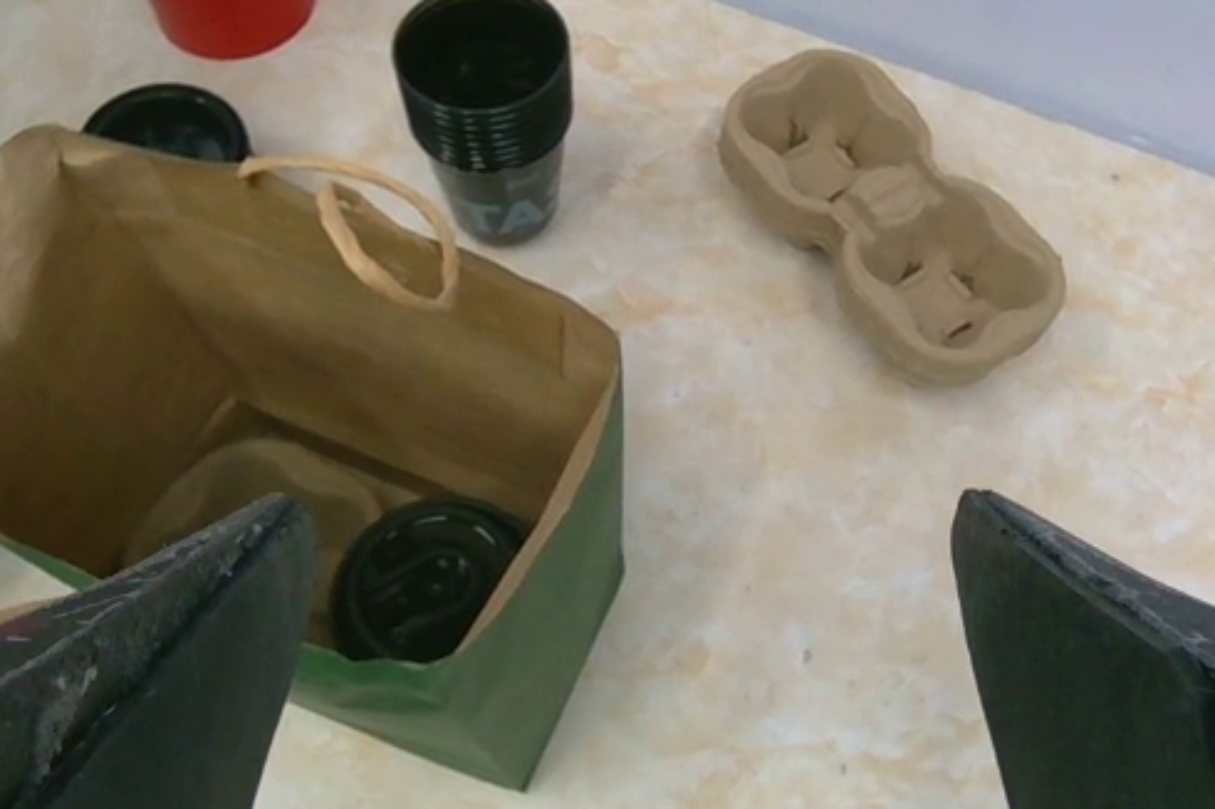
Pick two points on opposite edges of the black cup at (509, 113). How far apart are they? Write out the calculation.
Real span ≈ 8.1 cm
Edges: (407, 113), (570, 113)
Apparent span = 570 - 407 = 163 px
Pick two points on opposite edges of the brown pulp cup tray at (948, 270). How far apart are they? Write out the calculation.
Real span ≈ 21.8 cm
Edges: (754, 78), (1018, 353)
Apparent span = sqrt((1018 - 754)^2 + (353 - 78)^2) = 381 px
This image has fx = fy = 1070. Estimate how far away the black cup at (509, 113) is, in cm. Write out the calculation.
Depth = focal length * real span / apparent span = 1070 * 8.1 / 163 = 53.2 cm
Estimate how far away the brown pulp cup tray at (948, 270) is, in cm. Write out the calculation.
Depth = focal length * real span / apparent span = 1070 * 21.8 / 381 = 61.2 cm
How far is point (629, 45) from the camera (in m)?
0.73
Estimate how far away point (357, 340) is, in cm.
41.8
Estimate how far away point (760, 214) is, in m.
0.61
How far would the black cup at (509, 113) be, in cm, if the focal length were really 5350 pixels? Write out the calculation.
Depth = focal length * real span / apparent span = 5350 * 8.1 / 163 = 265.9 cm
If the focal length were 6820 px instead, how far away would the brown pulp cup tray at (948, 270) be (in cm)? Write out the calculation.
Depth = focal length * real span / apparent span = 6820 * 21.8 / 381 = 390.2 cm
